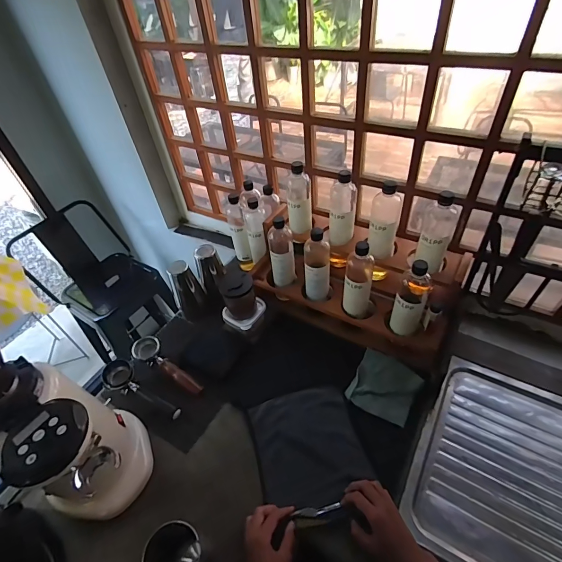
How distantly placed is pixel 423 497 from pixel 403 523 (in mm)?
96

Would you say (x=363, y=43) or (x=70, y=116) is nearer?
(x=363, y=43)

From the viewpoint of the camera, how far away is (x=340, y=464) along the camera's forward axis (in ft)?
2.382

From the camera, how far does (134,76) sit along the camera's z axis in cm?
103.5

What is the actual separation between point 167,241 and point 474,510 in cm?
132.2

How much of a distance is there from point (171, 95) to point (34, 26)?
443 mm

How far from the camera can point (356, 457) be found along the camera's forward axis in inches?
28.57

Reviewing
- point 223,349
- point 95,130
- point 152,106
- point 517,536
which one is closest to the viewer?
point 517,536

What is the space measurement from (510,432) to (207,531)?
686mm

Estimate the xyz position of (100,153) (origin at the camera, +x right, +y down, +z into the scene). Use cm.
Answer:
(-68.6, -48.6, 128.4)

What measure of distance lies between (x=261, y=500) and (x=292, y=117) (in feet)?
2.906

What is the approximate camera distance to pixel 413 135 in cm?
71.7

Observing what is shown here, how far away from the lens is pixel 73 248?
4.698 ft

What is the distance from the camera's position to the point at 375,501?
2.058 feet

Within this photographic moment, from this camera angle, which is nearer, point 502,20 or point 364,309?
point 364,309

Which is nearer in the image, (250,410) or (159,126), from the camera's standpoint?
(250,410)

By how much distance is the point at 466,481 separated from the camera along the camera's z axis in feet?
2.287

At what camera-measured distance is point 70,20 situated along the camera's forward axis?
3.024 ft

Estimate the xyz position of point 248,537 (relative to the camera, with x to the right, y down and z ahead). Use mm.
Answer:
(-59, 459, 603)

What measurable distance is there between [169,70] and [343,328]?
3.020ft

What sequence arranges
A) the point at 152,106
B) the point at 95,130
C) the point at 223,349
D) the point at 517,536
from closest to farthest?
1. the point at 517,536
2. the point at 223,349
3. the point at 152,106
4. the point at 95,130

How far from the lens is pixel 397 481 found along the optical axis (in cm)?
69.4

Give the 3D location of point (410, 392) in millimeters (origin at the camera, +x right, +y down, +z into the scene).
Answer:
(304, 263, 792)
